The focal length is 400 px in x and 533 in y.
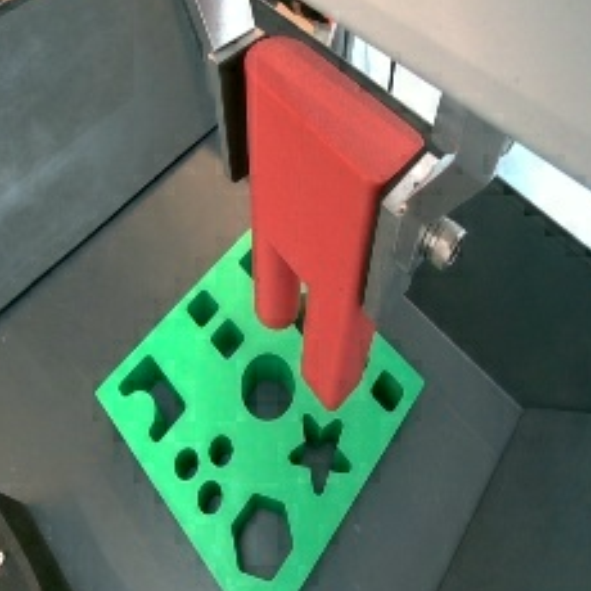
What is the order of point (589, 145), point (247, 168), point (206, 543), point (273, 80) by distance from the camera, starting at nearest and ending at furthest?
point (589, 145)
point (273, 80)
point (247, 168)
point (206, 543)

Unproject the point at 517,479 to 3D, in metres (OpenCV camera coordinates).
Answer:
(0.217, 0.135, 0.390)

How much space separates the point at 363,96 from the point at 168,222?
45.0 cm

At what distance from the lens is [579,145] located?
0.063 meters

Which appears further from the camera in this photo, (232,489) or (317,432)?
(317,432)

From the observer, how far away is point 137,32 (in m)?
0.535

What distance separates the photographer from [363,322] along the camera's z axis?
0.148 metres

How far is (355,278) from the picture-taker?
128 mm

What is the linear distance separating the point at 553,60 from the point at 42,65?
22.57 inches

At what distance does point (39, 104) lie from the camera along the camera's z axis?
18.80 inches

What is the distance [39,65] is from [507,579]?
64.1 centimetres

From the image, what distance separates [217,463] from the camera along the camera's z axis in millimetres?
391

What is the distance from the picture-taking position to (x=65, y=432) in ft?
1.360

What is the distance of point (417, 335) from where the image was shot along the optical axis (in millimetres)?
475

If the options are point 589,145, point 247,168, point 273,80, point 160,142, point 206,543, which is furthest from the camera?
point 160,142

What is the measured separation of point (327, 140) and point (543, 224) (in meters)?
0.320

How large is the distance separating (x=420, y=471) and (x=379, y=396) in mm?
70

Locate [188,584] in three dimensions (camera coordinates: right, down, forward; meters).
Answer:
(-0.098, 0.200, 0.365)

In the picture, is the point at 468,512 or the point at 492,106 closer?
the point at 492,106

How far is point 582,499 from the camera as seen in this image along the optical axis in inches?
13.55

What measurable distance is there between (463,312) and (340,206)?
0.375 m

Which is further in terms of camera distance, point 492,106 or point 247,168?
point 247,168

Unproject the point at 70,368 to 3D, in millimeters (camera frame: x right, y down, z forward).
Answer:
(-252, 62, 442)
